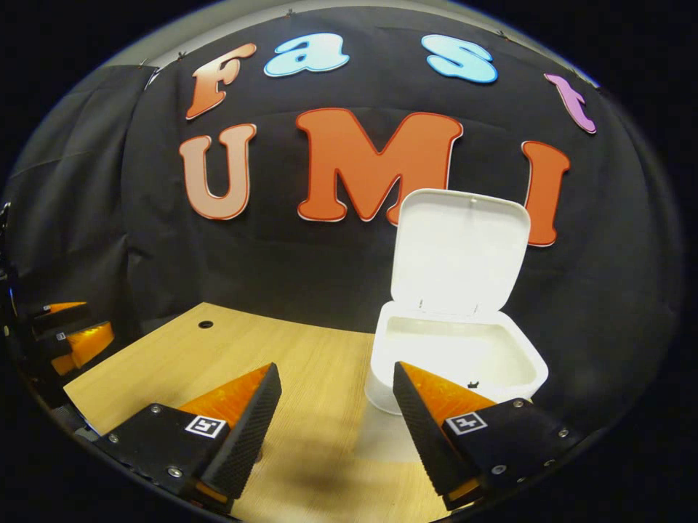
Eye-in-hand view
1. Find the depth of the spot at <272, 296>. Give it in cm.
~66.1 cm.
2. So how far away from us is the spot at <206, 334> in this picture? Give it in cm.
~55.8 cm.
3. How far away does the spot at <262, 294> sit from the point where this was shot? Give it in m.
~0.666 m.
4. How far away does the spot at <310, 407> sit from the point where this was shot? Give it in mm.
~374 mm.
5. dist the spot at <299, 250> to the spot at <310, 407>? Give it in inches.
~16.2 in.
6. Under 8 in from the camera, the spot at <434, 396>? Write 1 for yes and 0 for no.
1
